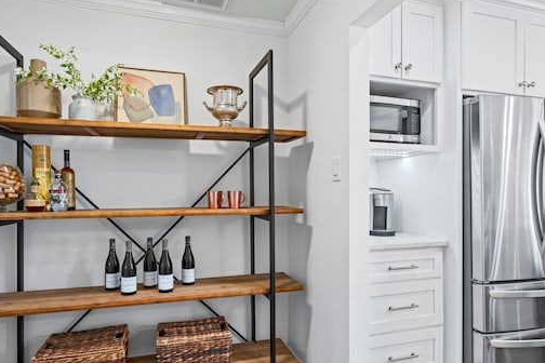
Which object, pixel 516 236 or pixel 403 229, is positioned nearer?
pixel 516 236

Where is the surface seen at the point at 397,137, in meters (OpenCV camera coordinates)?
(0.77, -0.27, 2.24)

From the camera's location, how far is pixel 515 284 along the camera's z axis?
84.7 inches

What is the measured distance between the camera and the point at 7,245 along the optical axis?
1953mm

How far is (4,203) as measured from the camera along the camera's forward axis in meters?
1.65

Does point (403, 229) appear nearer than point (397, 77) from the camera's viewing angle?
No

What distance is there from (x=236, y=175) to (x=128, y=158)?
0.73m

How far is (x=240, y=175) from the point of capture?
2.46 meters

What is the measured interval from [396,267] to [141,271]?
1594 mm

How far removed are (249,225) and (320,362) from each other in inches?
38.1

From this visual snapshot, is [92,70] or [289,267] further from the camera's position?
[289,267]

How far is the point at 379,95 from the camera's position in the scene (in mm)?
2500

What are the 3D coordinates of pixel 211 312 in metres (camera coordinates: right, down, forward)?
(-0.42, 0.90, 2.35)

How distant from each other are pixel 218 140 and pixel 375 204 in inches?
45.3

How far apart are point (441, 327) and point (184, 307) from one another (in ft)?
5.40

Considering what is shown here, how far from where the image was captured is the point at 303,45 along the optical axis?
2.34m

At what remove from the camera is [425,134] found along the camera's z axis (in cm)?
239

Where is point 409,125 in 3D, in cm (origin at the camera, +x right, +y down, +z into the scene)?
(87, -36, 233)

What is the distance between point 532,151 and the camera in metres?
2.18

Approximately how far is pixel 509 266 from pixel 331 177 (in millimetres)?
1183

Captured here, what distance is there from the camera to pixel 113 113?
1.94m
